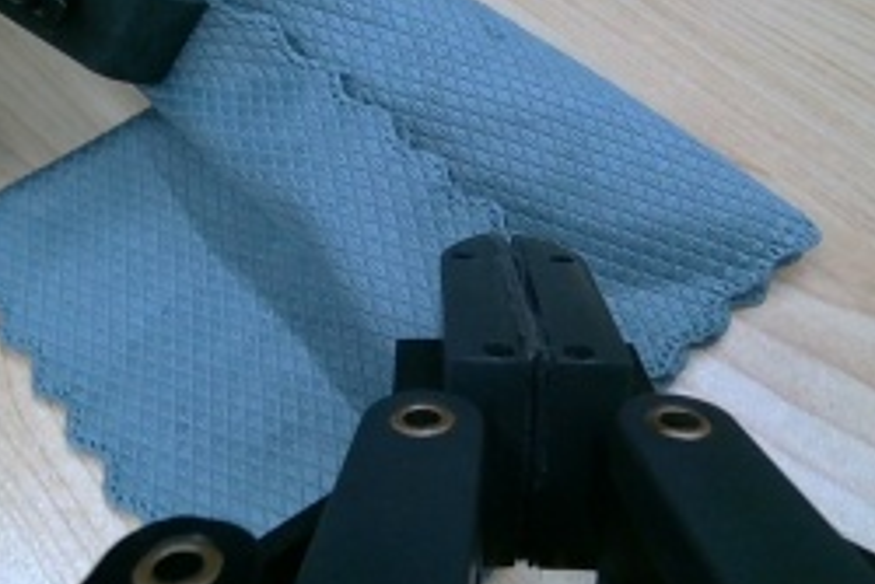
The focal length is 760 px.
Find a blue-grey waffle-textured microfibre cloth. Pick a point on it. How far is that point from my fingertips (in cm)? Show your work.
Where the fingertips would meet: at (503, 320), depth ≈ 11.2 cm
Blue-grey waffle-textured microfibre cloth: at (201, 267), depth ≈ 15.4 cm
Ahead = object depth - fingertip depth = 15.4 - 11.2 = 4.2 cm
Right of the fingertips ≈ -5.8 cm
Down from the fingertips ≈ -0.8 cm
Distance = sqrt(ahead^2 + right^2 + down^2) = sqrt(4.2^2 + (-5.8)^2 + (-0.8)^2) = 7.2 cm
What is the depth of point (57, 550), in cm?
12.4
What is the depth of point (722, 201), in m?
0.134
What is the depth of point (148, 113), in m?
0.173
